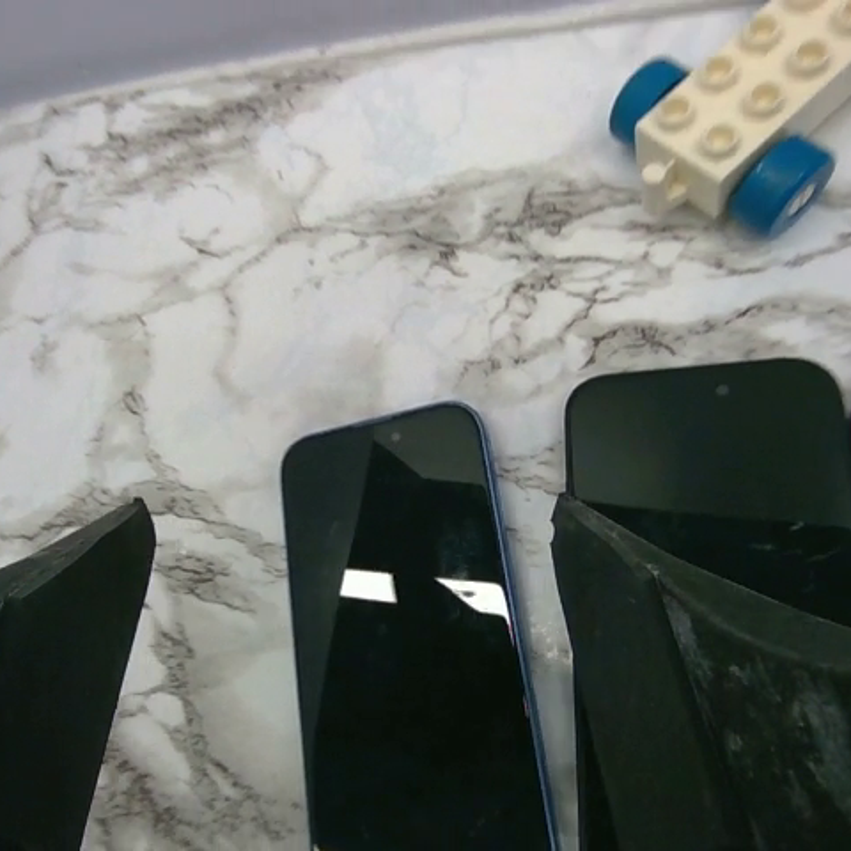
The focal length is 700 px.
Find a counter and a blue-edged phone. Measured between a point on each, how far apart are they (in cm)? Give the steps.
Counter: pixel (126, 321), depth: about 29.5 cm
Blue-edged phone: pixel (412, 658), depth: about 20.4 cm
Difference across the image: about 16.3 cm
Depth difference = 29.5 - 20.4 = 9.1 cm
Distance = sqrt(difference across the image^2 + depth difference^2) = sqrt(16.3^2 + 9.1^2) = 18.7 cm
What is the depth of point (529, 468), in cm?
21.5
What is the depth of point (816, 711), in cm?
6.0
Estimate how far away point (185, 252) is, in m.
0.294
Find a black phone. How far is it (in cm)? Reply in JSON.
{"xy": [710, 451], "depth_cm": 18.9}
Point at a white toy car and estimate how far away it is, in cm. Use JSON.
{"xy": [765, 87], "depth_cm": 18.9}
